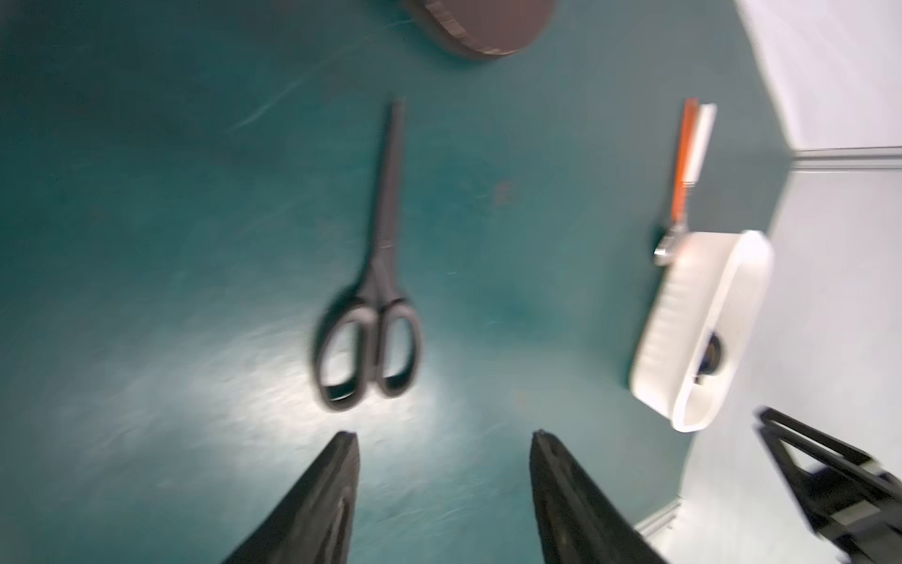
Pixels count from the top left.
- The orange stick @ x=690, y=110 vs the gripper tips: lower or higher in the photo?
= higher
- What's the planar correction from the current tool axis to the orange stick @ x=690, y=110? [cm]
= right: 27.3, up: 8.1
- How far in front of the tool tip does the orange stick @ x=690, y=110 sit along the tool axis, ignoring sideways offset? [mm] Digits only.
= 328
